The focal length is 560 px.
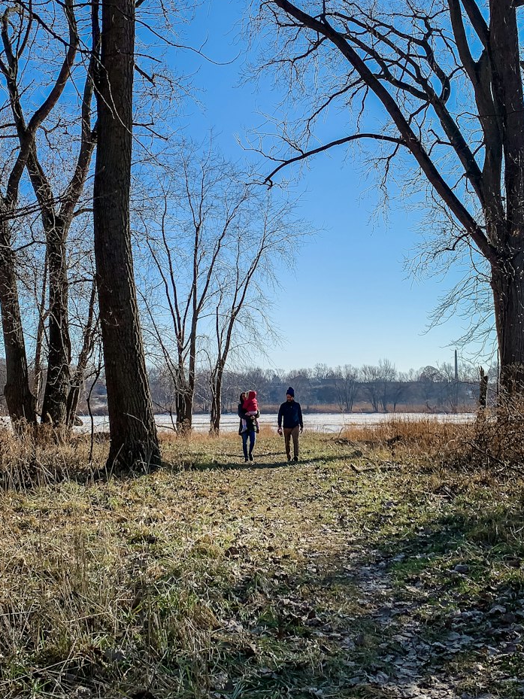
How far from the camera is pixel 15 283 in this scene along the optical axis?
9.79m

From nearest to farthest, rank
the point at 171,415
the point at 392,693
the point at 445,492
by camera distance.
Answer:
the point at 392,693
the point at 445,492
the point at 171,415

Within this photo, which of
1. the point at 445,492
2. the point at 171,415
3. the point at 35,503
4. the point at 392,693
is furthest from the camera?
the point at 171,415

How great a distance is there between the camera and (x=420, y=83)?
44.9ft

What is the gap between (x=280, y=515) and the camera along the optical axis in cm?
705

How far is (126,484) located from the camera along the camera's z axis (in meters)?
7.76

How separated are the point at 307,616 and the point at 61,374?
31.6 ft

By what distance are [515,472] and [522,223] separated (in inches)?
200

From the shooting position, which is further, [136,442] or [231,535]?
[136,442]

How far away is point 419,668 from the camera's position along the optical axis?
3.49 m

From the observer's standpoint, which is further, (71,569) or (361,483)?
(361,483)

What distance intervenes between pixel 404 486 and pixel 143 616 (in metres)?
6.40

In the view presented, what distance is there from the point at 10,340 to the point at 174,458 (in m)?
4.24

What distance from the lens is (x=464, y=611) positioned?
4279mm

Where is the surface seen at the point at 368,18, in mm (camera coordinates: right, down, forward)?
(2636, -8104, 13745)

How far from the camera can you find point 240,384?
35104 millimetres

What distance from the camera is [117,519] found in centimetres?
572

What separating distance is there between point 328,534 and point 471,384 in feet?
35.3

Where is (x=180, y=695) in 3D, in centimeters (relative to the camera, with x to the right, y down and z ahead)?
(-42, 179, 286)

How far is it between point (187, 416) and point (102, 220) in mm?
18155

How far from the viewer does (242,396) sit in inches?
563

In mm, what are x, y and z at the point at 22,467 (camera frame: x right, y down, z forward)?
(-3238, 1614, 7727)
